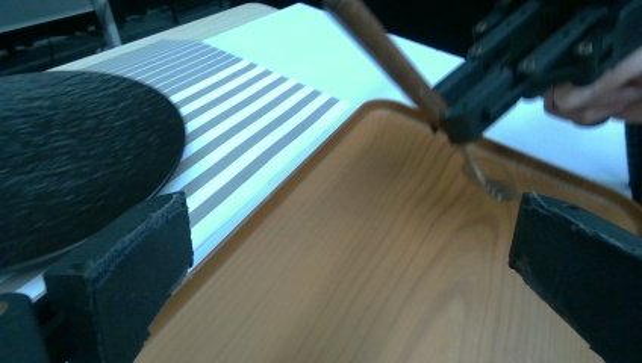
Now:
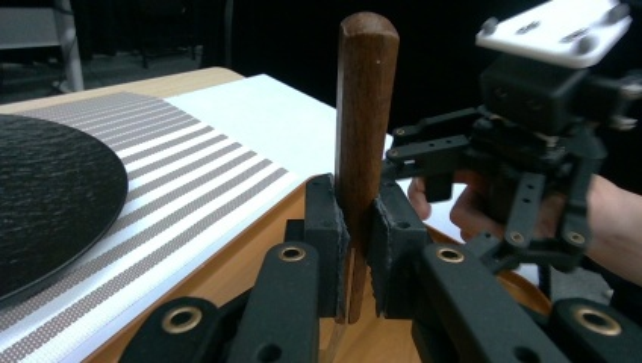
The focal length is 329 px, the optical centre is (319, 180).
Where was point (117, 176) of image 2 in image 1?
[173, 118]
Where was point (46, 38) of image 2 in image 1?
[81, 6]
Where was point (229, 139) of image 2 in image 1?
[274, 74]
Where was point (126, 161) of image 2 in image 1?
[179, 104]
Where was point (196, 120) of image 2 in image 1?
[238, 58]
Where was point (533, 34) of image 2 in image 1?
out of view
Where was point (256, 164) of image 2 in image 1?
[306, 95]
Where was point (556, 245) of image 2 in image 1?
moved
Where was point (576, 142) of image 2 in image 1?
out of view
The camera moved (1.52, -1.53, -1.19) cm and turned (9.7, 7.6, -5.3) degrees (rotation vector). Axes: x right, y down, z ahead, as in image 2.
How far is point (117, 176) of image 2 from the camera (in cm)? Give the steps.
Same point in image 1: (173, 118)
Lens distortion: small
Corrected for the turn = (173, 118) rotated by (-9.7, -7.6, 5.3) degrees = (125, 156)
Disparity in y = 156 - 176 = -20 px
Pixels from centre = 156 - 180 = -24 px
Depth = (focal length * move down - pixels from centre * move ahead) / disparity = (329 * (-1.53) - (-24) * (-1.19)) / (-20) = (-503.37 - 28.56) / (-20) = -531.93 / (-20) = 26.6 cm
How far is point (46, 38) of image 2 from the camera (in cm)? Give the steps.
Same point in image 1: (81, 6)
Lens distortion: small
Corrected for the turn = (81, 6) rotated by (-9.7, -7.6, 5.3) degrees = (47, 35)
Disparity in y = 35 - 38 = -3 px, too small to triangulate
Estimated depth ≈ 146.9 cm
